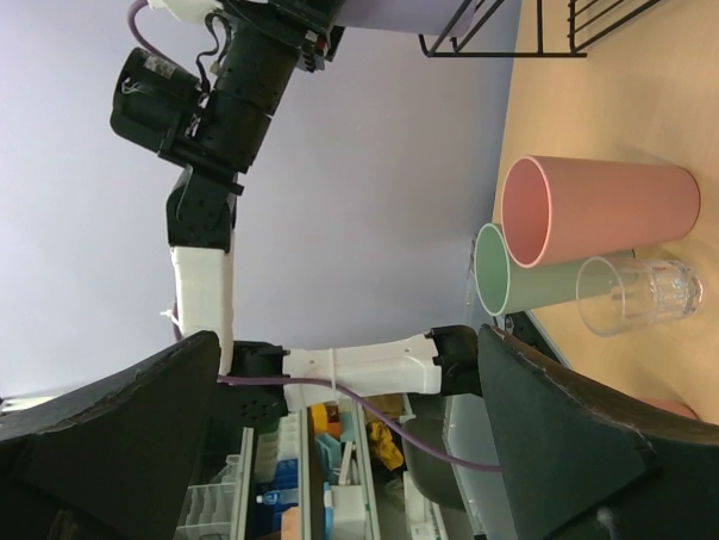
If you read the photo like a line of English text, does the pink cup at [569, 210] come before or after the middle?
after
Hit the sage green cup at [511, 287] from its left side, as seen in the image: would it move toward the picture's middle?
no
